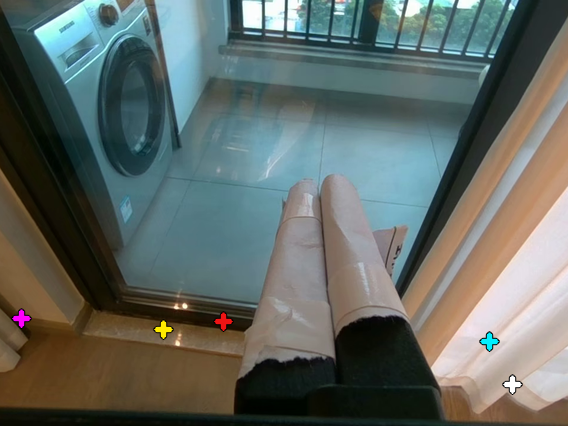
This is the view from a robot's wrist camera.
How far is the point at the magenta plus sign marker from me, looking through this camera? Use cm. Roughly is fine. 124
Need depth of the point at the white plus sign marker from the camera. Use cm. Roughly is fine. 96
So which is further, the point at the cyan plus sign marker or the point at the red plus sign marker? point at the red plus sign marker
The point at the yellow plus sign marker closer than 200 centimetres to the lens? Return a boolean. true
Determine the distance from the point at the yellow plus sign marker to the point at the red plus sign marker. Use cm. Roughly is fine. 20
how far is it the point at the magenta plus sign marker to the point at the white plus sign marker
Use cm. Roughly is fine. 148
